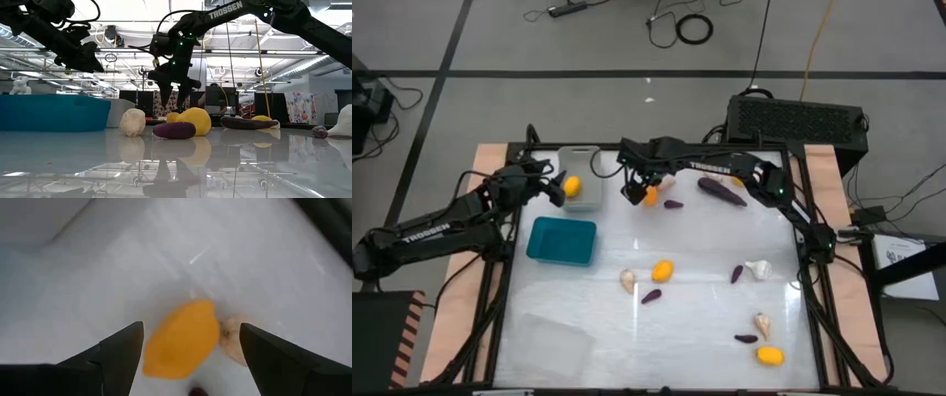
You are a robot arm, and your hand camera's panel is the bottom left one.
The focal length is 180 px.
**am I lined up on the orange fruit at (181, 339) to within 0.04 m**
Yes.

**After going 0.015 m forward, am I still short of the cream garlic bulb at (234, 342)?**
Yes.

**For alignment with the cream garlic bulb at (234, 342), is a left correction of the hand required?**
No.

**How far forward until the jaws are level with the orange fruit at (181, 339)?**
About 1.4 cm.

